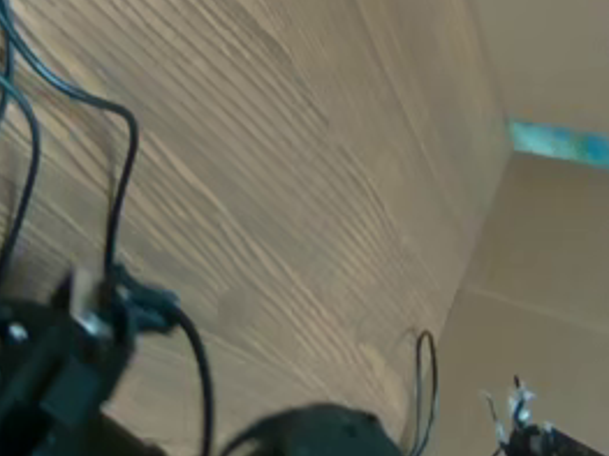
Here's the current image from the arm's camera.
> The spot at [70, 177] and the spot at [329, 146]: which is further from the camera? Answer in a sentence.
The spot at [329, 146], it's more distant.
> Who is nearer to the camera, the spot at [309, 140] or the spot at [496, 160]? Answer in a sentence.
The spot at [309, 140] is closer to the camera.
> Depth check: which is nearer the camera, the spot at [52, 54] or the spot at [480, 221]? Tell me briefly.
The spot at [52, 54], it seems.
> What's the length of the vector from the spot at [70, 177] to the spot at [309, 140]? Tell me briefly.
Around 10.1 in, point to point.
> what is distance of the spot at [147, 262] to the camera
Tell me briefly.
Around 18.5 in.
